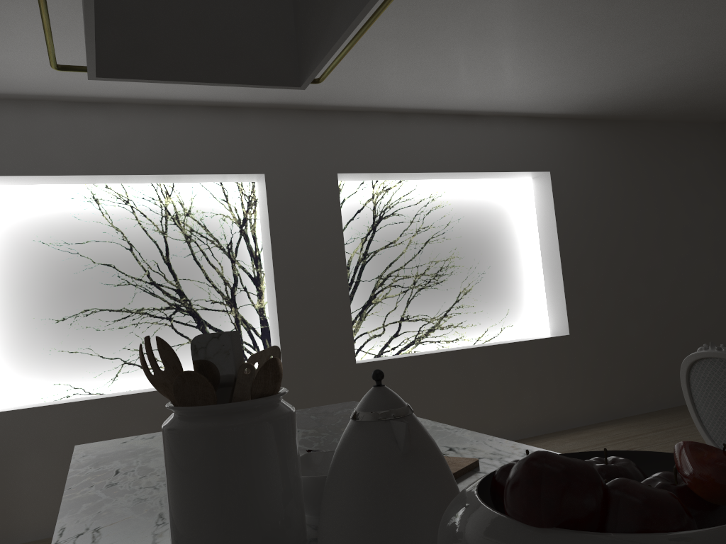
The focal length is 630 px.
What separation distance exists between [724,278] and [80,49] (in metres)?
5.24

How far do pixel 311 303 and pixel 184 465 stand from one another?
10.7ft

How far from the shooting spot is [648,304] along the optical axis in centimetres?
510

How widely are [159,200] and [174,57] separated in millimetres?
3102

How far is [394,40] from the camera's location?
3186 mm

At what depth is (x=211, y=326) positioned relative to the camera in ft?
13.6

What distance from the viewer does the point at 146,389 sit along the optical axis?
3753 mm

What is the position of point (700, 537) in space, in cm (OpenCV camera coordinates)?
(20, 15, 37)

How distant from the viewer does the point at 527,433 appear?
4541mm

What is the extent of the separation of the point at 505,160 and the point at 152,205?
8.33 ft

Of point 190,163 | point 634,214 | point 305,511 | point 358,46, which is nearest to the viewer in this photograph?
point 305,511

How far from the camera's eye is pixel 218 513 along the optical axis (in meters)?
0.74

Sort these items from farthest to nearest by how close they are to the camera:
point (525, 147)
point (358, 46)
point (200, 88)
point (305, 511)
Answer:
point (525, 147)
point (200, 88)
point (358, 46)
point (305, 511)

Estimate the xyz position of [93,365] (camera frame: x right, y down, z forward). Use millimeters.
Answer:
(-1657, 577, 3862)

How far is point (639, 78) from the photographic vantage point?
13.7 feet

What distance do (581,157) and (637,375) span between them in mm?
1785

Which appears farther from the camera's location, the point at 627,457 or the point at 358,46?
the point at 358,46

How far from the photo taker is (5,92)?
11.0 ft

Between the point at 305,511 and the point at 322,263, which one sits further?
the point at 322,263

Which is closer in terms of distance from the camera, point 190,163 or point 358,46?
point 358,46

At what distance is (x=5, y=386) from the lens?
3.67 meters

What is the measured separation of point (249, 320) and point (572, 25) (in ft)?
8.69

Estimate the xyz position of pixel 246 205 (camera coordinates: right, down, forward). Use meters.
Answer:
(-0.80, -0.46, 4.32)
